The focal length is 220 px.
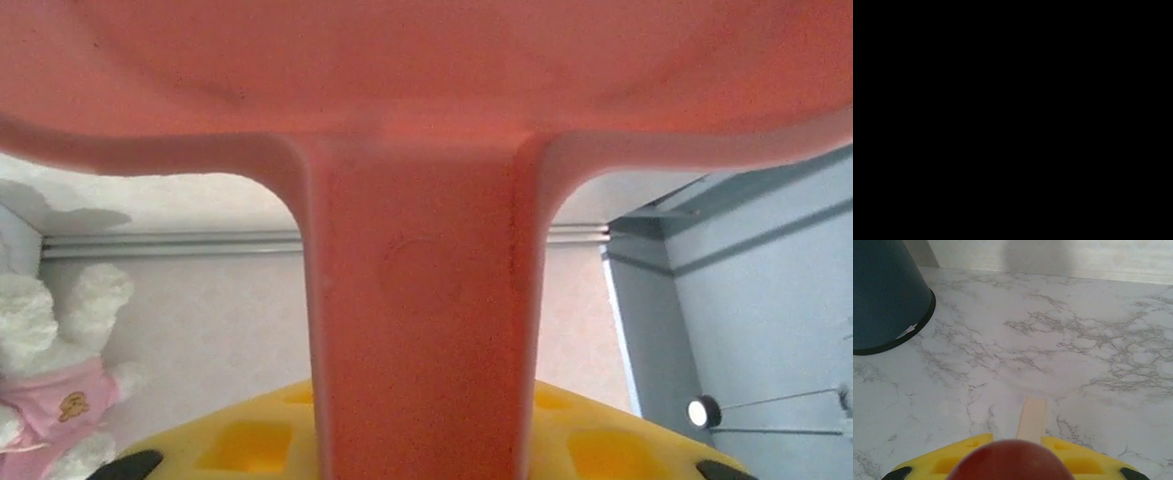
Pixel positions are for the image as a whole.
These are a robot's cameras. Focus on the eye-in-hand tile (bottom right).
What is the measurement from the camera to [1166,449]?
0.262 m

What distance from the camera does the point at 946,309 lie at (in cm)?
48.2

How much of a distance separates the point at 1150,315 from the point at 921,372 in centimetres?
42.9

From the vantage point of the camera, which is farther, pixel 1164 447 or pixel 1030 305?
pixel 1030 305

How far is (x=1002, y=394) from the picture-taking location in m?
0.339

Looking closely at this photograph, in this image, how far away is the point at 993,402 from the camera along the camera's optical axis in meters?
0.333

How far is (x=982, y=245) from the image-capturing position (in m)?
0.495

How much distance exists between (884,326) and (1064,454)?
0.426 meters

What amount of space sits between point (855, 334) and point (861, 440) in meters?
0.190

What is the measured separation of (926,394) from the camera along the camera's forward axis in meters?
0.359

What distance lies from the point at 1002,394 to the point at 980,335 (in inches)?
5.45

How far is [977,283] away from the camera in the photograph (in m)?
0.523

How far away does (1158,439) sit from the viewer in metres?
0.270

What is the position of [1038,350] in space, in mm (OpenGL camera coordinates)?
(46, 17, -379)

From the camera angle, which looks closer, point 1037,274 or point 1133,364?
point 1133,364

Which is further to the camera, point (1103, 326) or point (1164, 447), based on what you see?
point (1103, 326)

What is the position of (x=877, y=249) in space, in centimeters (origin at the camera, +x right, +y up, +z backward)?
(-21.2, 17.2, -33.8)
